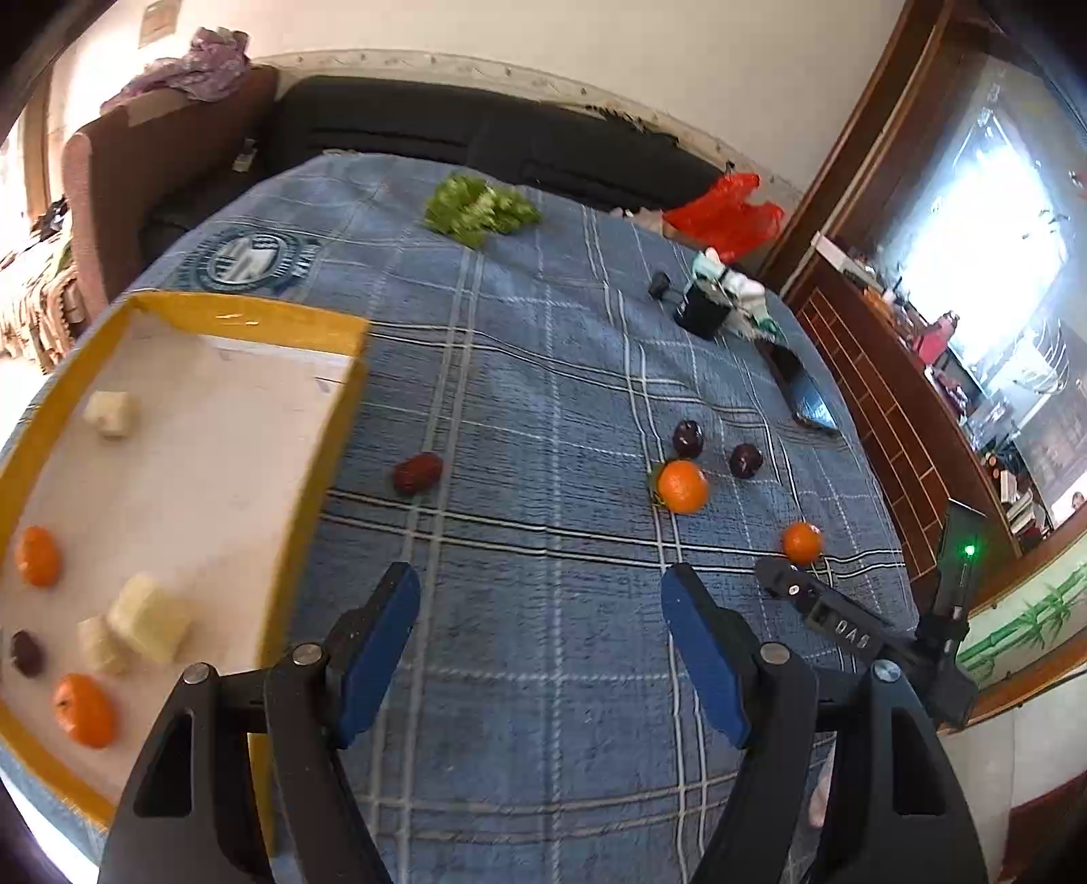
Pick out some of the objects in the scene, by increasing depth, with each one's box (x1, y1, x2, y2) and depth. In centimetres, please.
- red date: [393, 452, 444, 496]; 22.1 cm
- dark red grape: [673, 420, 704, 459]; 30.3 cm
- dark red grape: [729, 443, 764, 479]; 31.1 cm
- black smartphone: [755, 339, 840, 436]; 42.0 cm
- black cup: [674, 278, 732, 340]; 42.6 cm
- green lettuce: [424, 173, 541, 249]; 45.2 cm
- red plastic bag: [663, 173, 785, 264]; 99.2 cm

